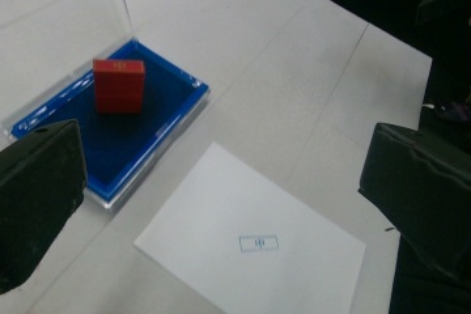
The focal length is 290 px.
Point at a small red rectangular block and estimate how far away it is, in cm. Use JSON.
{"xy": [119, 85], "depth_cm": 19.0}
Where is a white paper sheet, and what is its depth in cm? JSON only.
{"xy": [254, 251], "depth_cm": 20.2}
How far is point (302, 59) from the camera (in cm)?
33.6
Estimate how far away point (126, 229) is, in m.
0.19
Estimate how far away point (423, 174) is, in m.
0.07
